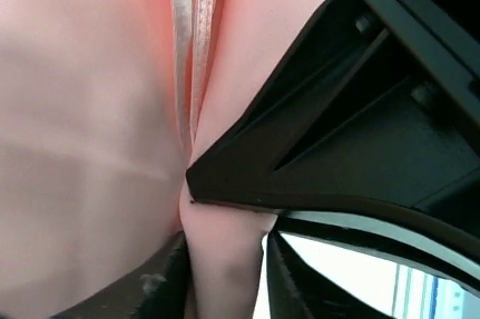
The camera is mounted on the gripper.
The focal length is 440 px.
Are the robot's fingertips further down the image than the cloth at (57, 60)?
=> yes
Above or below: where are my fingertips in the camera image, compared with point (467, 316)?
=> above
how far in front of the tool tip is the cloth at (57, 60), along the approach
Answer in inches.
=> 0.8 inches
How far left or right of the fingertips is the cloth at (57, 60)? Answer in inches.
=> 1.7 inches left
